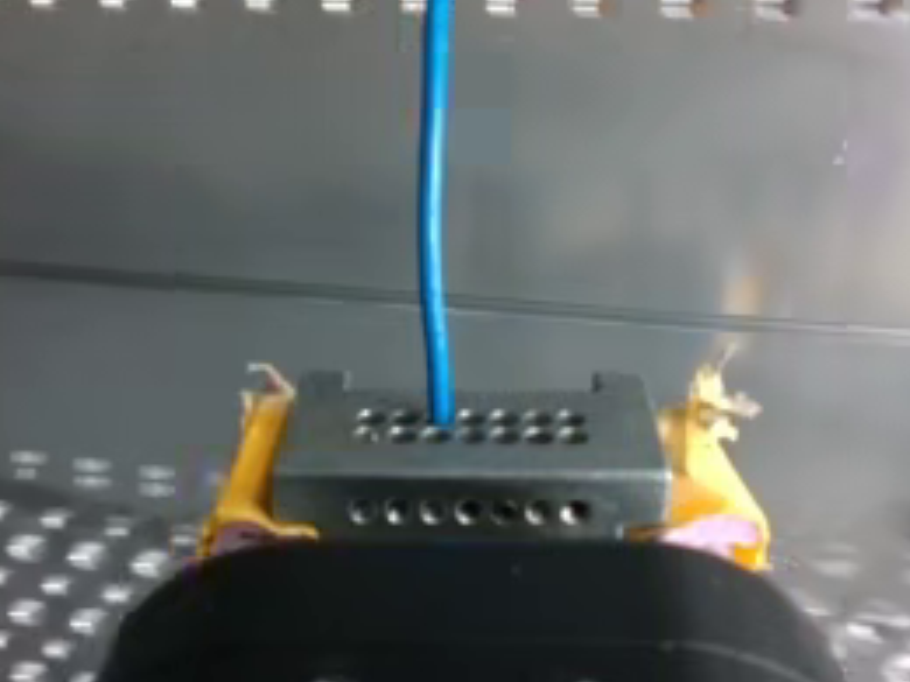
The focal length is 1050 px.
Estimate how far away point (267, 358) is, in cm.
27.6
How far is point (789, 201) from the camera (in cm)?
23.7
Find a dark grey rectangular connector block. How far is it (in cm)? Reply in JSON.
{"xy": [544, 466], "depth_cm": 11.1}
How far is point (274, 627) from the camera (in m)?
0.079
